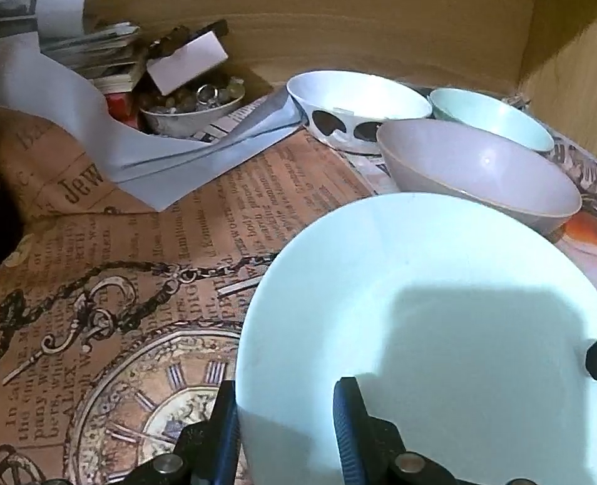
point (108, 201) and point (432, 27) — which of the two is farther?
point (432, 27)

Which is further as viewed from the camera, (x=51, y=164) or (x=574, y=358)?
(x=51, y=164)

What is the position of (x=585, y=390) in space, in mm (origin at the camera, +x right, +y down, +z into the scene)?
(132, 62, 130)

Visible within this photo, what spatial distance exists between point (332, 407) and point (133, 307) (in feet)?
0.431

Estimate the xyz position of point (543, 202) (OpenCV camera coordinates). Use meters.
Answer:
(0.193, -0.037, 0.260)

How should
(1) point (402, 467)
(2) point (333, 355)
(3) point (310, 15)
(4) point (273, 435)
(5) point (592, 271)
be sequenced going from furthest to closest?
(3) point (310, 15) > (5) point (592, 271) > (2) point (333, 355) > (4) point (273, 435) > (1) point (402, 467)

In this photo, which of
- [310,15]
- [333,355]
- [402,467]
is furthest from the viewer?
[310,15]

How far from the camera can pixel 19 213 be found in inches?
9.72

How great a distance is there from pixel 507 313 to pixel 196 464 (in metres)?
0.146

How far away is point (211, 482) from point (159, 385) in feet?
0.344

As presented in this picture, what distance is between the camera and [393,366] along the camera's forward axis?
0.137 metres

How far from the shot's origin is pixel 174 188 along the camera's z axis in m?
0.290

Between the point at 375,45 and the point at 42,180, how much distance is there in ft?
1.277

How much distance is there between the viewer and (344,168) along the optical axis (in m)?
0.330

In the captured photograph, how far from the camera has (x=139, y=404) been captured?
152mm

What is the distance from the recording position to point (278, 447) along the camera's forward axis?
0.097 meters

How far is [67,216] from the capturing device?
0.250 metres

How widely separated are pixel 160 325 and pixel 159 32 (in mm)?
332

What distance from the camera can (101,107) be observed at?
0.277 metres

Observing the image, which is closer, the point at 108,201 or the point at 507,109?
the point at 108,201

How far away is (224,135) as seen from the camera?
33.6 cm

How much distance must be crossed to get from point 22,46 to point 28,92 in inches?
1.58

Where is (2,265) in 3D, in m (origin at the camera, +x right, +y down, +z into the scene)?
(-0.214, 0.009, 0.219)
